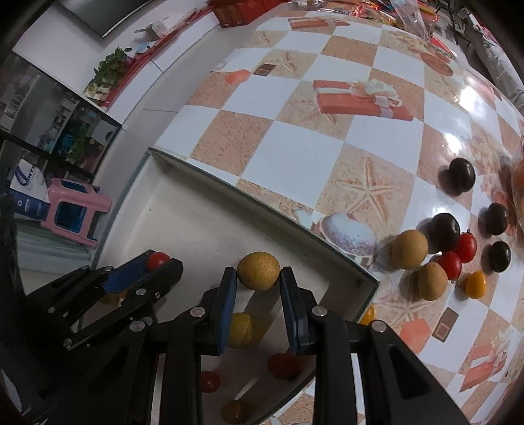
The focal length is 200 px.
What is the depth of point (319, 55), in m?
0.171
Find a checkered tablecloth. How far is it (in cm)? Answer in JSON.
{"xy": [294, 157], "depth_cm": 15.4}
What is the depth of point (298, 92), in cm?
16.7
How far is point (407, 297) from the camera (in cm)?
10.7
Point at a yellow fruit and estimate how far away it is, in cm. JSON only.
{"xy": [240, 330], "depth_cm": 11.2}
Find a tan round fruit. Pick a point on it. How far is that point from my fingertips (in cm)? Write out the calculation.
Where the fingertips would meet: pixel (259, 278), depth ≈ 12.9 cm
Tan round fruit: pixel (258, 270), depth ≈ 11.3 cm
Forward = object depth − fingertip depth = 11.3 − 12.9 = -1.6 cm
Right of the fingertips ≈ 0.0 cm
Down from the fingertips ≈ -1.0 cm
Total distance = √(forward² + right² + down²) = √((-1.6)² + 0.0² + (-1.0)²) = 1.9 cm
